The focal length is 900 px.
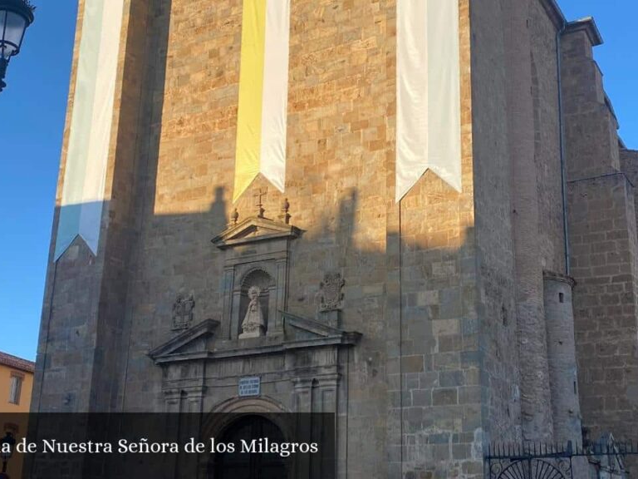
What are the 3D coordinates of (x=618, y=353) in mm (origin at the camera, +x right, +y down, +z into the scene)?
(5837, 2212, 17212)

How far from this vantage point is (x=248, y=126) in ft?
55.5

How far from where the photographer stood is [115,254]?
682 inches

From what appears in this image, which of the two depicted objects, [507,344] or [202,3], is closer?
[507,344]

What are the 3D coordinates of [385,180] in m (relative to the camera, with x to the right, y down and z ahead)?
(1.11, -0.98, 14.99)

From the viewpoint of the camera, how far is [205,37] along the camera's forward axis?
721 inches

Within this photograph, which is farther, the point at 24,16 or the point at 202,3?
the point at 202,3

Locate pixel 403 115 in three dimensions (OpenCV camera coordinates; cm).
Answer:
(140, -207, 1486)

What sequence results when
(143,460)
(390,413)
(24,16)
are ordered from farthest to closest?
(143,460)
(390,413)
(24,16)

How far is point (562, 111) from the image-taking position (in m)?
19.7

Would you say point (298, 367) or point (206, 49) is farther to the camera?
point (206, 49)

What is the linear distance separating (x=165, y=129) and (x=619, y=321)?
32.3 ft

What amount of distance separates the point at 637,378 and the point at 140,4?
41.8 ft

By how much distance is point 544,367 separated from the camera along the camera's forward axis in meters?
15.4

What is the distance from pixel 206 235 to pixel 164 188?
162cm

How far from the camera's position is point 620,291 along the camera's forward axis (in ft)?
57.8

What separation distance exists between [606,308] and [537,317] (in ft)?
9.91

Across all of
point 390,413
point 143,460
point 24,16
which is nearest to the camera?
point 24,16

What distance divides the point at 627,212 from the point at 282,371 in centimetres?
811

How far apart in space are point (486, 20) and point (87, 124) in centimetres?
834

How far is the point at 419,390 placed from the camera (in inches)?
512

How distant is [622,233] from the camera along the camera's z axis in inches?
706

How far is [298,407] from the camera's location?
14.4 metres
